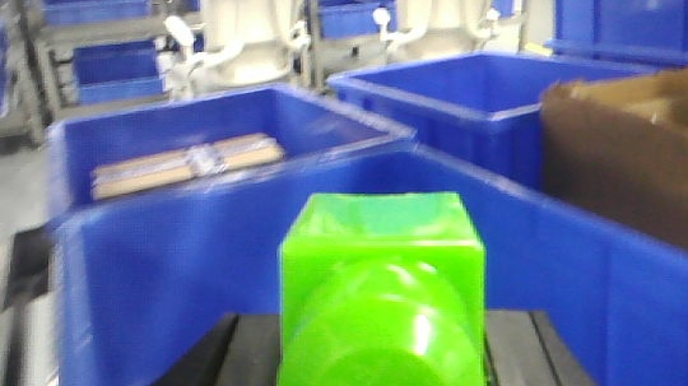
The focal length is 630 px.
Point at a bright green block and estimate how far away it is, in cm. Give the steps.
Position in the image: (381, 280)
Edge pixels: (282, 350), (484, 350)
Size in the image = 484 - 282 = 202 px
Real size ≈ 2.8 cm
Distance = focal length * real size / size in the image = 630 * 2.8 / 202 = 8.7 cm
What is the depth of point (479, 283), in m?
0.10
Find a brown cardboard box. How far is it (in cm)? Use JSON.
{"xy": [674, 164], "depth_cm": 51.5}
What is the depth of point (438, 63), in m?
1.11
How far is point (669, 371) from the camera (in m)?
0.37
